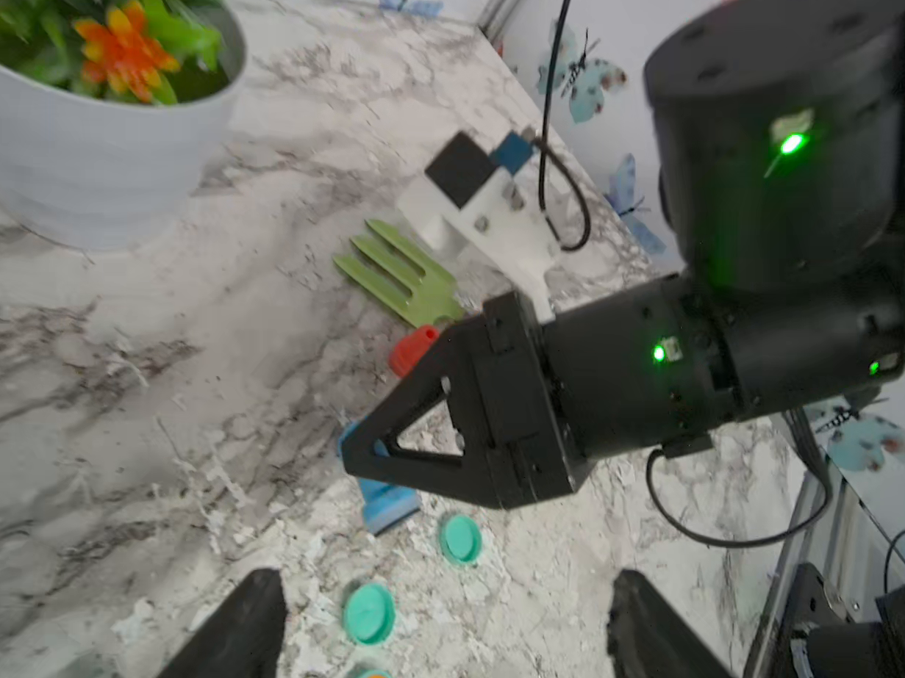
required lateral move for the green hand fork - Left.
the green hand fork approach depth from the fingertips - 0.291 m.
